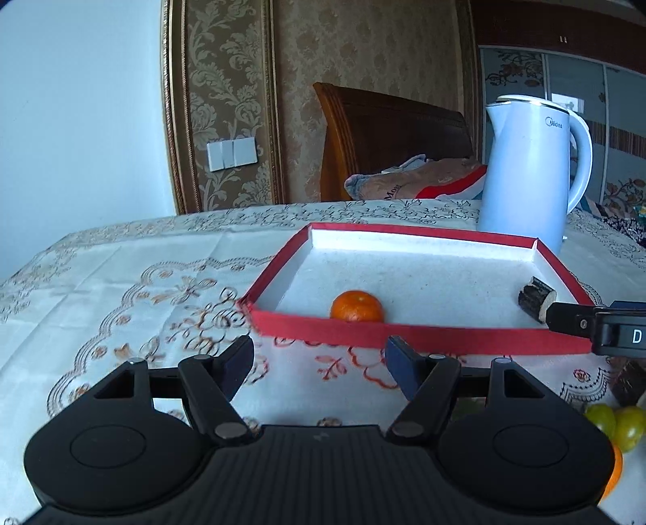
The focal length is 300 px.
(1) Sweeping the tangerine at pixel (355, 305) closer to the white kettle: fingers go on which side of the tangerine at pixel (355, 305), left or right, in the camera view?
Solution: Left.
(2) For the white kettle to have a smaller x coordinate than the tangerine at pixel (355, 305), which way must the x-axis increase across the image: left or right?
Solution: Left.
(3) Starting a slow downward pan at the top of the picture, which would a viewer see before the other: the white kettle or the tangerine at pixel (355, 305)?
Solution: The white kettle.
